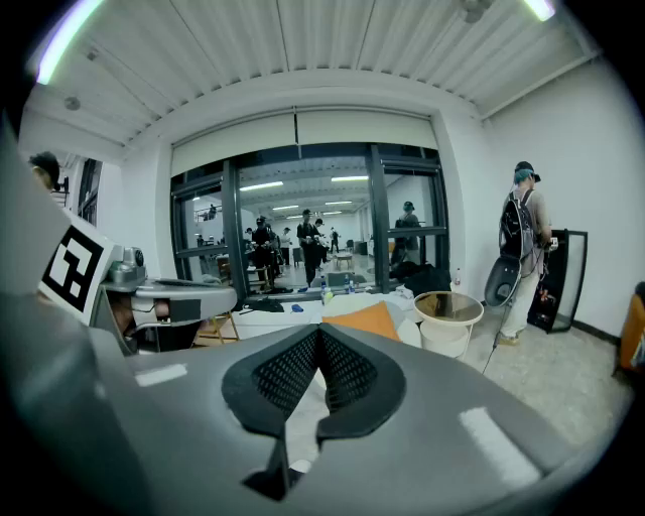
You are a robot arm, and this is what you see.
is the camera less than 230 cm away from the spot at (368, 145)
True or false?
true
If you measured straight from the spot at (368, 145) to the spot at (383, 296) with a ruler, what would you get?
171.2 cm
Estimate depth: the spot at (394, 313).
113.0 cm
